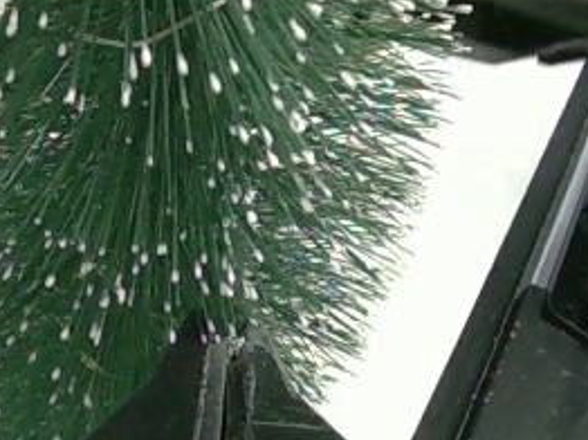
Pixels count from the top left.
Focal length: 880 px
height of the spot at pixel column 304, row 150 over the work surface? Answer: 27.6cm.
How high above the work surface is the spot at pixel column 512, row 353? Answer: 0.0cm.
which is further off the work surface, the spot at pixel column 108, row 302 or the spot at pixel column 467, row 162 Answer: The spot at pixel column 108, row 302.
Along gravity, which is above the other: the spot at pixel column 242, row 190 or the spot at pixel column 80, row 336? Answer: The spot at pixel column 242, row 190.
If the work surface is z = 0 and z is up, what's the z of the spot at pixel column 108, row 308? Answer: 24.0cm.
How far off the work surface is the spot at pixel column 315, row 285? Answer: 25.1cm.
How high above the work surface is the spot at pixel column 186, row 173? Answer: 26.9cm.
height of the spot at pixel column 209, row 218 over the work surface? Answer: 26.3cm.
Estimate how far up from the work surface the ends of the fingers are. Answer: 25.3cm.
